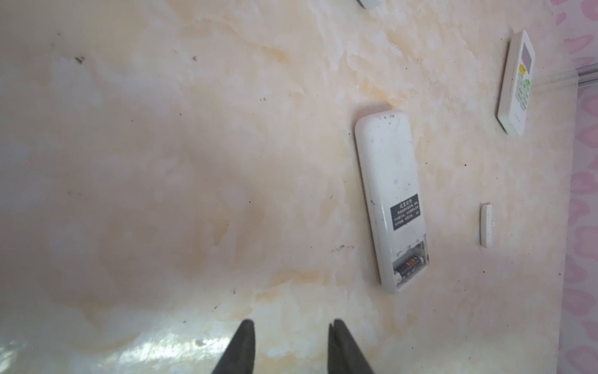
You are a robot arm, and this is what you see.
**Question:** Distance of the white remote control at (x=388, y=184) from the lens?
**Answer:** 18.7 centimeters.

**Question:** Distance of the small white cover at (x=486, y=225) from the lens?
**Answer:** 31.7 centimeters.

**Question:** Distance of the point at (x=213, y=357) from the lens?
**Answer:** 13.2 centimeters.

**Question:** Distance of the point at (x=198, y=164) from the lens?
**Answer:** 12.8 centimeters.

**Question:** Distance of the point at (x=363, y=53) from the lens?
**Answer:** 19.9 centimeters.

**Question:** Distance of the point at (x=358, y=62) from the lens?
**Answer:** 19.6 centimeters.

